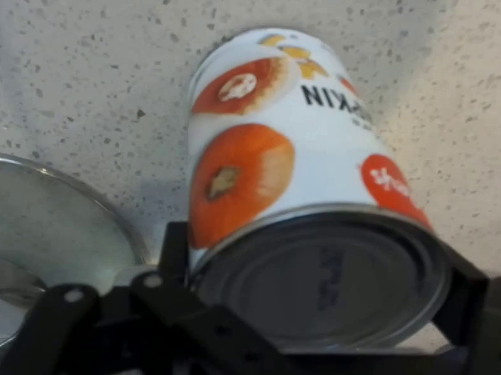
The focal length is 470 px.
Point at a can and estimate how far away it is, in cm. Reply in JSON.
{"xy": [318, 256], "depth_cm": 12.4}
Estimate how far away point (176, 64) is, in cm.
20.5
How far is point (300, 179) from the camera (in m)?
0.120
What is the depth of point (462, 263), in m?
0.132
